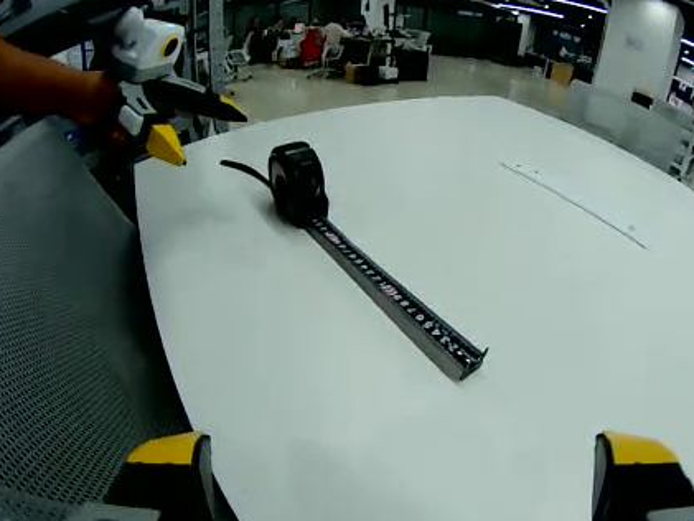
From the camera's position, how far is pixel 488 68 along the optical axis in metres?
5.021

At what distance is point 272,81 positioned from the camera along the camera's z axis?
476.8 centimetres

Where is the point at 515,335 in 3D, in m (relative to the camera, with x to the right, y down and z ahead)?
(0.146, 0.066, 0.276)

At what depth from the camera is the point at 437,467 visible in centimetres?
19.3

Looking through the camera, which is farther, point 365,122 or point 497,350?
point 365,122

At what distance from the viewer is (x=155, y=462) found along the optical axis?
83 mm

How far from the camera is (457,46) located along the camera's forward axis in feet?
17.504

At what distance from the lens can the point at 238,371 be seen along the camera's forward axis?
0.840ft

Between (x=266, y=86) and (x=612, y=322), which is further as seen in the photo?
(x=266, y=86)

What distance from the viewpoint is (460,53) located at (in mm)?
5365

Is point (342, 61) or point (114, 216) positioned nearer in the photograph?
point (114, 216)

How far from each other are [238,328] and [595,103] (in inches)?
51.91

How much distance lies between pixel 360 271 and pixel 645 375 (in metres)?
0.300

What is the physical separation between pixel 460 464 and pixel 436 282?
180 mm

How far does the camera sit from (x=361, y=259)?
0.343m

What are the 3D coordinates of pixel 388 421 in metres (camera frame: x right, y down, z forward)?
(0.026, 0.112, 0.223)

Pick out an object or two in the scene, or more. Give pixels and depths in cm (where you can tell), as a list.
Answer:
- case (297, 183): 37.8 cm
- mesh chair (5, 365)

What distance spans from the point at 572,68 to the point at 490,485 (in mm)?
6414
